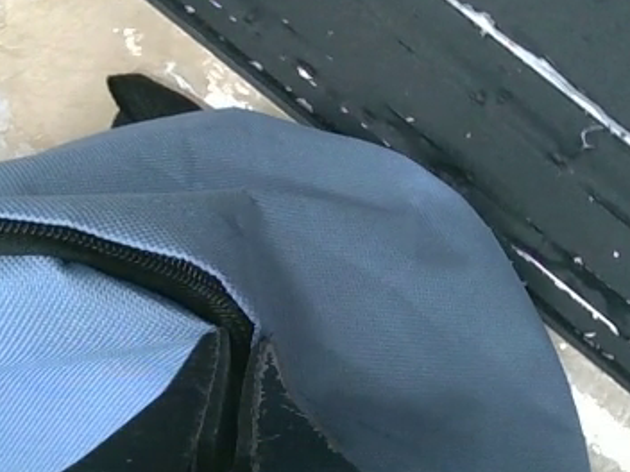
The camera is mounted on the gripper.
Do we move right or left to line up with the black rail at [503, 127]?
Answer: right
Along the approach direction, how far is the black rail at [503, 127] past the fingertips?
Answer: 10.8 centimeters
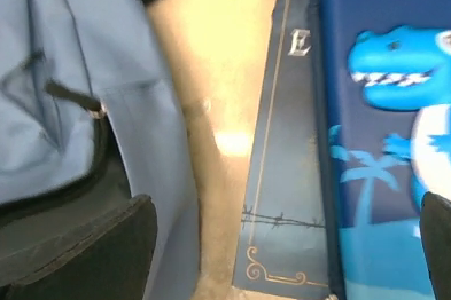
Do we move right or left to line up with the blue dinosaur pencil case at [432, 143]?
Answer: right
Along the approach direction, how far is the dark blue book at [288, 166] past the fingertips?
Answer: 6.9 centimeters
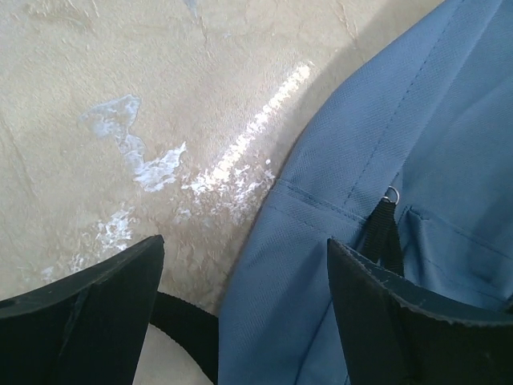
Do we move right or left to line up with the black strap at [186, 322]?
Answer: left
